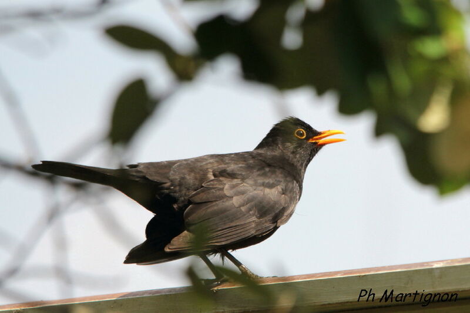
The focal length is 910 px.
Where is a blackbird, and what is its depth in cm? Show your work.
Location: (213, 194)
Edges: (34, 168), (342, 140)
Size in pixels = √((342 - 34)² + (168 - 140)²) = 309 px
Physical size ≈ 23.5 cm
Distance from the camera = focal length × physical size / size in pixels = 910 × 23.5 / 309 = 69.2 cm
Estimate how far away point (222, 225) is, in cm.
66.7
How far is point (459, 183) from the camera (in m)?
0.311
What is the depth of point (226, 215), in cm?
67.5
